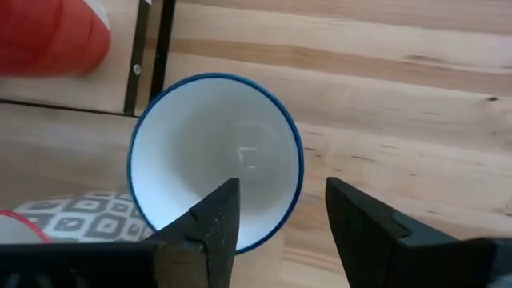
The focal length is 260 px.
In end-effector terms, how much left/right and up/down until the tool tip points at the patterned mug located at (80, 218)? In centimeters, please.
left by 12.1cm / down by 4.2cm
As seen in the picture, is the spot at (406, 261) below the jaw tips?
yes
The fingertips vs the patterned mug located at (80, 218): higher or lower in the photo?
higher
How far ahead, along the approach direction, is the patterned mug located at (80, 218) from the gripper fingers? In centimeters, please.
approximately 3.6cm
